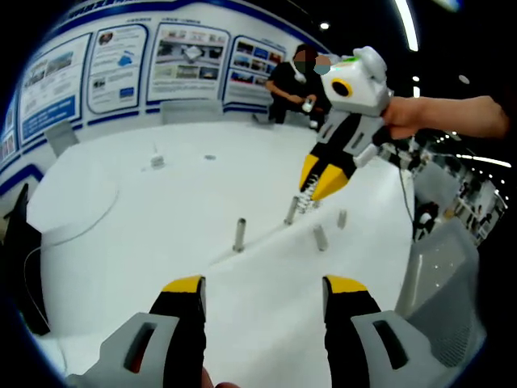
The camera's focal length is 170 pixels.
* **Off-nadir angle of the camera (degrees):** 58
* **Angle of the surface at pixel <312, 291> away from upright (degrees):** 90
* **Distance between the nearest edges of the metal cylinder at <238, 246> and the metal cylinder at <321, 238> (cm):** 13.1
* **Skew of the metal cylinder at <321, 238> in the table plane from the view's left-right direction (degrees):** 89
